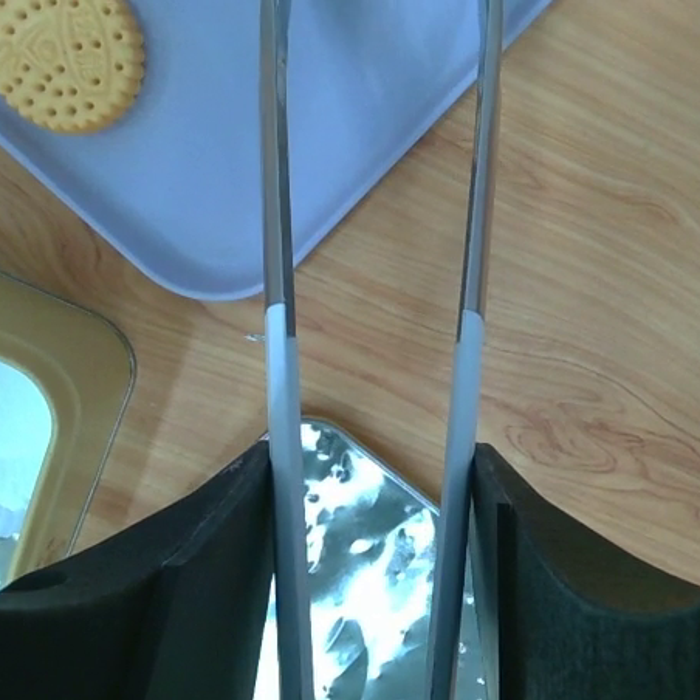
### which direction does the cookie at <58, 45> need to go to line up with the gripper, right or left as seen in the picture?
right

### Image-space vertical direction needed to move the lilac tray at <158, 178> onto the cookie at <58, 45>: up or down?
up

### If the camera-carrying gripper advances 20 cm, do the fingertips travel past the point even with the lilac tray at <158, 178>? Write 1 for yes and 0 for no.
1

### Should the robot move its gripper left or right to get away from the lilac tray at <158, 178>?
right

